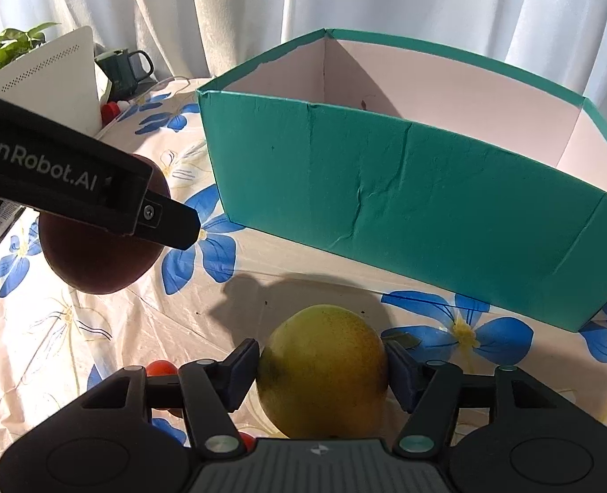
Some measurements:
Pixel (363, 298) is at a depth of 20.3 centimeters.
Ranking pixel (116, 163) and pixel (556, 170) by depth, the farther comes out as pixel (556, 170).
A string stretched from pixel (363, 298) to pixel (346, 163) would measure 8.5 centimeters.
As the crow flies, pixel (361, 235) to pixel (556, 170) is 12.0 centimeters.
Seen from the camera, pixel (346, 163) lies at a depth of 16.7 centimeters.
Seen from the camera, pixel (117, 173) lies at a depth of 7.8 centimeters.
